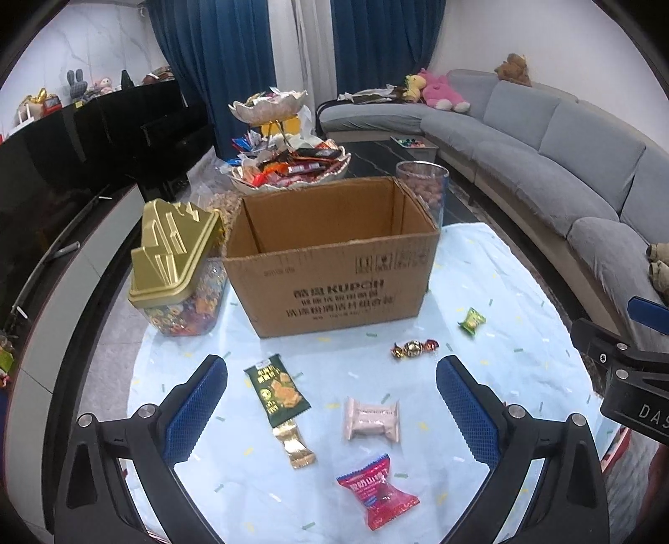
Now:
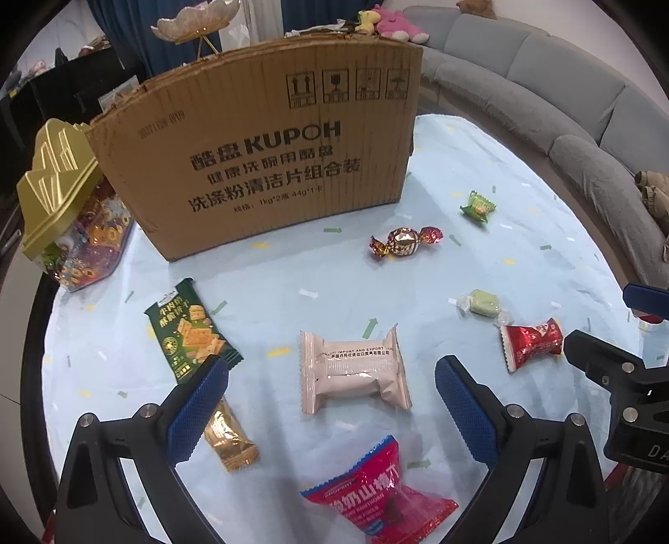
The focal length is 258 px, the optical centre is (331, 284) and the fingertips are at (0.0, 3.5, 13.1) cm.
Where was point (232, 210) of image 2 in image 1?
[312, 318]
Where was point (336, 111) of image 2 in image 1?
[382, 274]
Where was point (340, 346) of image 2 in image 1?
[367, 406]
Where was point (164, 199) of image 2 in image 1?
[270, 307]
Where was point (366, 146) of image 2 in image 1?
[398, 291]
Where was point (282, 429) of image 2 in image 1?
[329, 447]
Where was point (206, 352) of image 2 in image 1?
[290, 401]
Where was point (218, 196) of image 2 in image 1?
[305, 311]
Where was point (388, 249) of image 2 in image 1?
[403, 353]
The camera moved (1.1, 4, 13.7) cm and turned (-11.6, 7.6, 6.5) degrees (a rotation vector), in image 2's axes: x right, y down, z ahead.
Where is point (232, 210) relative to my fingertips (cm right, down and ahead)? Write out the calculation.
In image 1: (312, 318)
Lens distortion: too large to triangulate
Depth ≈ 18.5 cm
Right of the camera ≈ -7.7 cm
Down from the camera ≈ -5.8 cm
From the fingertips = (right, down, depth) - fingertips = (-7.7, -5.8, 18.5) - (0.0, 3.5, 13.1) = (-7.7, -9.3, 5.4) cm
Would the fingertips close on that exact spot? no
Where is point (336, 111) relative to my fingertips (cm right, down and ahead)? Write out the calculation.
In image 1: (382, 274)
Lens distortion: too large to triangulate
Depth ≈ 13.9 cm
Right of the camera ≈ 0.3 cm
Down from the camera ≈ -11.2 cm
From the fingertips = (right, down, depth) - fingertips = (0.3, -11.2, 13.9) - (0.0, 3.5, 13.1) = (0.3, -14.7, 0.8) cm
Would the fingertips close on that exact spot? no
